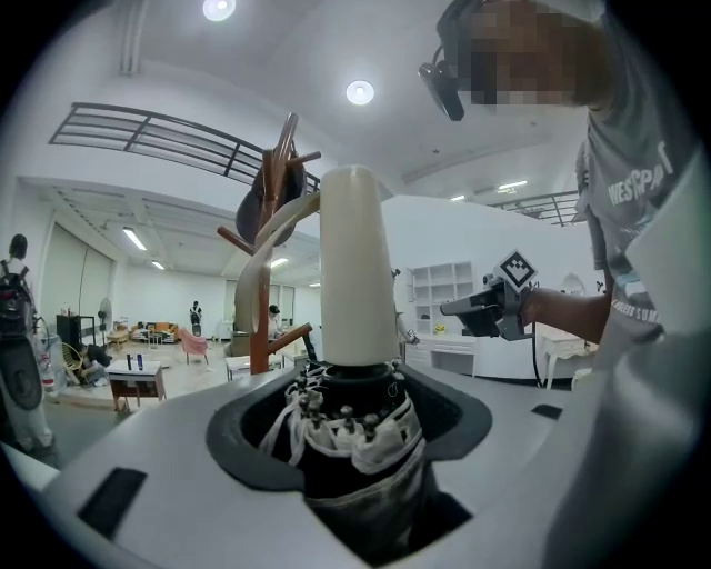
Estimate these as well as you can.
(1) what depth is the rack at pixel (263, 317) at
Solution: 26.9 cm
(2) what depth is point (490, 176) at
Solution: 433.0 cm
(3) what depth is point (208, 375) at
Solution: 246.6 cm
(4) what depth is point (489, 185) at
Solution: 475.5 cm
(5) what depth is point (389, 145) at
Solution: 363.4 cm
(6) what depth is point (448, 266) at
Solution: 245.1 cm
